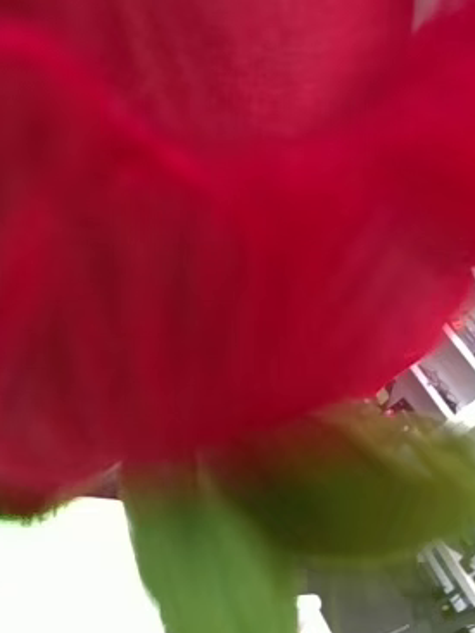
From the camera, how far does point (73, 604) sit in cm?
62.0

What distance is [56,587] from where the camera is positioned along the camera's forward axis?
615 millimetres

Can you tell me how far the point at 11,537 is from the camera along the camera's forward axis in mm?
612

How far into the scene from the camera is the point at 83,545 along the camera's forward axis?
68.8cm
